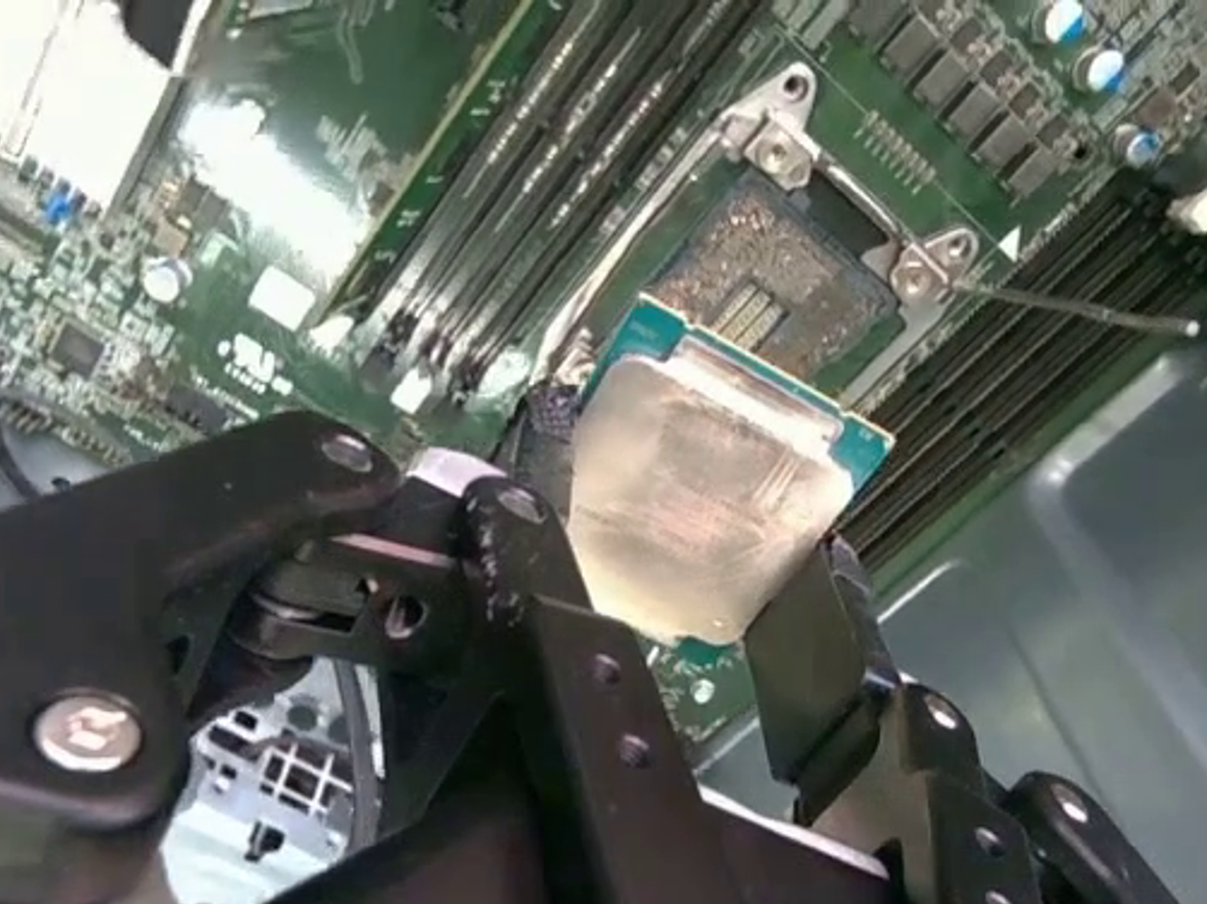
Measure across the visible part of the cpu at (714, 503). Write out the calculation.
True size ≈ 4.2 cm
Edge pixels: (575, 421), (805, 557)
Size in pixels = √((805 − 575)² + (557 − 421)²) = 267 px
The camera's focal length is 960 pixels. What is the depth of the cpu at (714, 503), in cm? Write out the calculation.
Depth = focal length × true size / size in pixels = 960 × 4.2 / 267 = 15.1 cm
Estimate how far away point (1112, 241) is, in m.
0.228
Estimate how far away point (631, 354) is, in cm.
13.3
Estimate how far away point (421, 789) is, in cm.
9.7
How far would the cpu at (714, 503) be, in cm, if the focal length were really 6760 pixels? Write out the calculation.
Depth = focal length × true size / size in pixels = 6760 × 4.2 / 267 = 106.3 cm
